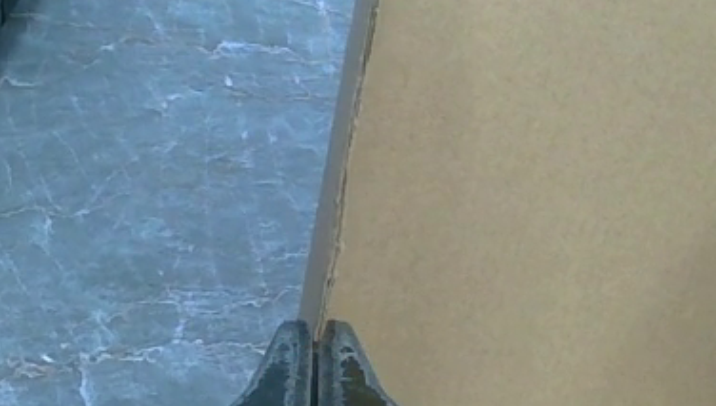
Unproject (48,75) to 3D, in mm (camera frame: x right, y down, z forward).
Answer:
(-128, -52, 337)

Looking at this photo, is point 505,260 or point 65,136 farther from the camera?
point 65,136

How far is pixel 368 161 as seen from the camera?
0.632 feet

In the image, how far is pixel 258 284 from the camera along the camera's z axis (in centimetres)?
30.4

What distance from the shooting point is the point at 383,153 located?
0.194 meters

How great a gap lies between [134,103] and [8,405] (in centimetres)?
13.9

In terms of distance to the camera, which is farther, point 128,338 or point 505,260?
point 128,338

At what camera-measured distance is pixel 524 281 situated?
9.18 inches

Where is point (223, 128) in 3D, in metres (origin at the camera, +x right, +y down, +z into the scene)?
(-0.057, -0.031, 0.347)

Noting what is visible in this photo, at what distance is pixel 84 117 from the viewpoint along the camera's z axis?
329mm

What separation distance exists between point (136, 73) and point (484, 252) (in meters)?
0.195

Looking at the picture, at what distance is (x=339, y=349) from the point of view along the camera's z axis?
131 millimetres

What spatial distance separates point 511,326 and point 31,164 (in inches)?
7.40

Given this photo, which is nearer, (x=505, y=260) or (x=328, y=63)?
(x=505, y=260)

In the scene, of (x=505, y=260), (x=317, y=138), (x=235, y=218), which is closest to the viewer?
(x=505, y=260)

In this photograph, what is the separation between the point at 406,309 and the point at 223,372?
88mm

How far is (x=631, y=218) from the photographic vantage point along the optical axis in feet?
0.771

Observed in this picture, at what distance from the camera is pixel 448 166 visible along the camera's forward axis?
0.205m

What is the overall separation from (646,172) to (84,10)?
0.255 metres

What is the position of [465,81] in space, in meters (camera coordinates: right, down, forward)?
(0.025, -0.028, 0.196)

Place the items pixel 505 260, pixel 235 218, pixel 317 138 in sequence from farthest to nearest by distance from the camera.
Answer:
pixel 317 138 → pixel 235 218 → pixel 505 260

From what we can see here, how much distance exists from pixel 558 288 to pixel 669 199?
1.57 inches

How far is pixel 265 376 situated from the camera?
0.387ft
